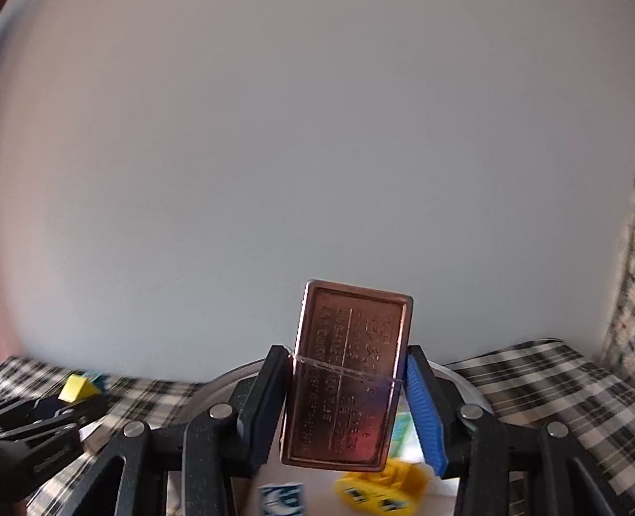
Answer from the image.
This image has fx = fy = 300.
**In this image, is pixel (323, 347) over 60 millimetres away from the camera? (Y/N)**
Y

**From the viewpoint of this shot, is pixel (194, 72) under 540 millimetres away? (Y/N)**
Y

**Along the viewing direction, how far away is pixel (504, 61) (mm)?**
approximately 321 millimetres

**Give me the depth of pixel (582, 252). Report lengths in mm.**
approximately 366 millimetres

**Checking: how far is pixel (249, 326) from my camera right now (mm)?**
approximately 391 millimetres

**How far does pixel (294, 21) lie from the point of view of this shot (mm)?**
approximately 323 millimetres

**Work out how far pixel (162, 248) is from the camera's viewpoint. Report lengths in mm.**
approximately 385 millimetres

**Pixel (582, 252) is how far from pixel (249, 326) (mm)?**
approximately 550 millimetres

